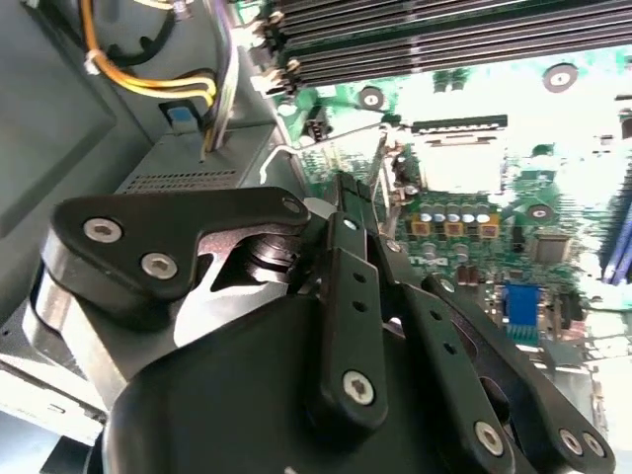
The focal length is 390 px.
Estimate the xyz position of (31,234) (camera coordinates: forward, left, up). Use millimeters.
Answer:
(195, 143, 0)

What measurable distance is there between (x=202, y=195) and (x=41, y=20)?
17.6 centimetres

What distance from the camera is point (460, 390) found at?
0.075m

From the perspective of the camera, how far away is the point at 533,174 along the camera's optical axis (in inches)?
7.28

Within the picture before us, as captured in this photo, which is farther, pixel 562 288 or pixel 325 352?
pixel 562 288

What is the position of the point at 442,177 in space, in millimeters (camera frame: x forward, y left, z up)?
(194, -64, 29)

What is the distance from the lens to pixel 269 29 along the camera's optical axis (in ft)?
0.511

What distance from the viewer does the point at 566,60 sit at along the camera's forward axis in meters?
0.143

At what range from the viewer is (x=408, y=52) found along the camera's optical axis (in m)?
0.153

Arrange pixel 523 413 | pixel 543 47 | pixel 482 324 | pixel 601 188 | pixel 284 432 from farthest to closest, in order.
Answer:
1. pixel 601 188
2. pixel 543 47
3. pixel 482 324
4. pixel 523 413
5. pixel 284 432

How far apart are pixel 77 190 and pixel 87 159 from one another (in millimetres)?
19

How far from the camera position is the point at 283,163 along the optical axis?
228 mm

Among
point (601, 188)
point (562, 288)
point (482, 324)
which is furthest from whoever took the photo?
point (562, 288)

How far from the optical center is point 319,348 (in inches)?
2.84

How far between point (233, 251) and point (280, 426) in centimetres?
6.1

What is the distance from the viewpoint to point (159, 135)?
0.839ft

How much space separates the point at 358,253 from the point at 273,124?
0.426 ft

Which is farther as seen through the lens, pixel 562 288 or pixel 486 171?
pixel 562 288

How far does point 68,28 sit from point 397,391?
24.1 centimetres

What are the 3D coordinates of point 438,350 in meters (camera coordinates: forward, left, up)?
(0.084, -0.027, -0.025)

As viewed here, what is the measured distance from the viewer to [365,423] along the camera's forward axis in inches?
2.38

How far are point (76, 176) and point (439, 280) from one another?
0.202m

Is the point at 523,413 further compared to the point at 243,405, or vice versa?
the point at 523,413
